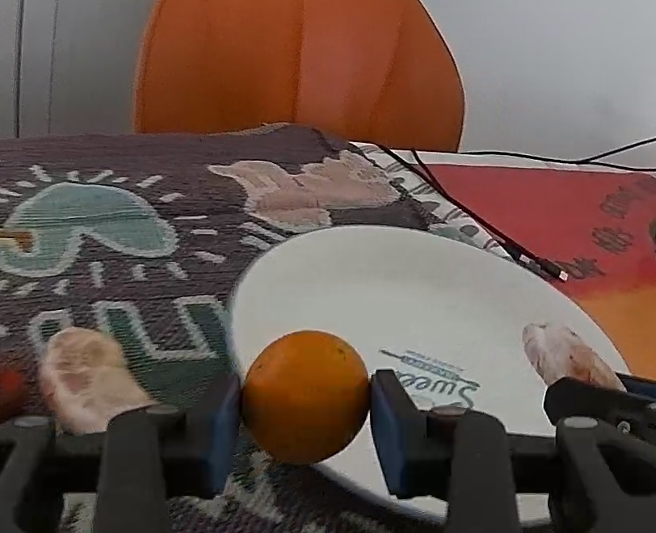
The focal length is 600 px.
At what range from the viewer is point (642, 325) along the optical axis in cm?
42.3

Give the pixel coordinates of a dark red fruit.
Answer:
(1, 390)

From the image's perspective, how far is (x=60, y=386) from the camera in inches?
8.81

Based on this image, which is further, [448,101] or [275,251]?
[448,101]

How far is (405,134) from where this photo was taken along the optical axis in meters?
0.834

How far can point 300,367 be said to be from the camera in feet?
0.448

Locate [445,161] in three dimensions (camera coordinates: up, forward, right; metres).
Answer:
(0.109, 0.617, 0.124)

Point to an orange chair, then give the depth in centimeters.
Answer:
[300,45], 78.8 centimeters

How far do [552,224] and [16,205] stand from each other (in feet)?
1.485

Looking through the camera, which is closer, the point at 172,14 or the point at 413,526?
the point at 413,526

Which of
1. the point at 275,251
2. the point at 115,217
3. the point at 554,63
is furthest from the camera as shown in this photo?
the point at 554,63

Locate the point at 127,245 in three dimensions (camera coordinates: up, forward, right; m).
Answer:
(0.012, 0.347, -0.120)

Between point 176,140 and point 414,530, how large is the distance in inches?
14.71

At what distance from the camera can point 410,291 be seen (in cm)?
34.7

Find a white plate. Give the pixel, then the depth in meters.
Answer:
(421,300), 0.346 meters

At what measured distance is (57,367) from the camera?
23.3 centimetres

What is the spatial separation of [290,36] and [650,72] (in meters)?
0.558

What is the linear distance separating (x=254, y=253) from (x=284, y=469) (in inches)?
6.34

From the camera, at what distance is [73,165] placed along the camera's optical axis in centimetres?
41.5

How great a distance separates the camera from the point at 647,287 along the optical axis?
1.580 ft
